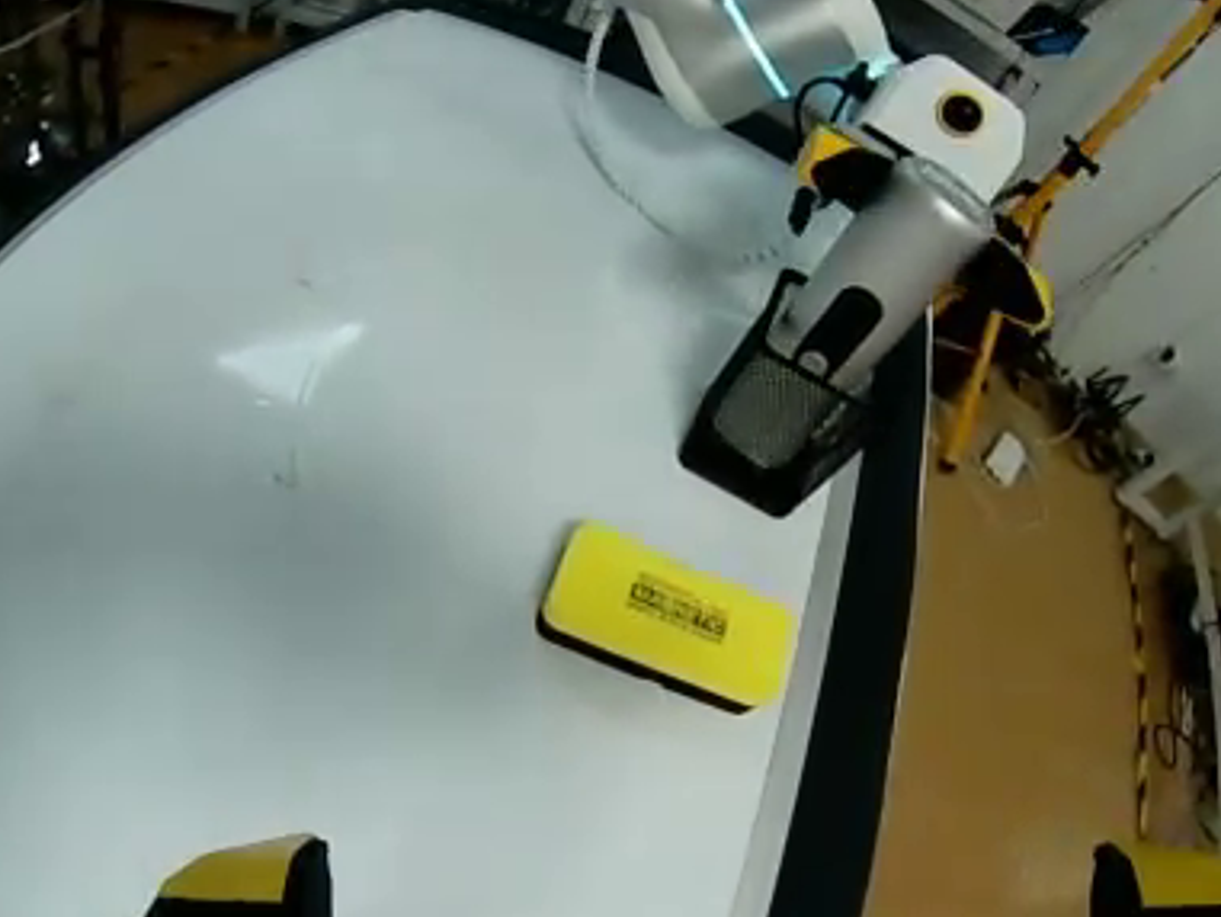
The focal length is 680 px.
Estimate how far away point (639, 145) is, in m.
0.508
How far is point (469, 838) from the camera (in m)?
0.236
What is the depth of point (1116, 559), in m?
2.058
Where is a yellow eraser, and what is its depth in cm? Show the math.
Pixel: (626, 607)
Endpoints: (555, 573), (784, 672)
Span in pixels = sqrt((784 - 555)^2 + (672 - 573)^2) = 249 px
True span ≈ 11.1 cm
Depth = focal length * true span / span in pixels = 680 * 11.1 / 249 = 30.3 cm
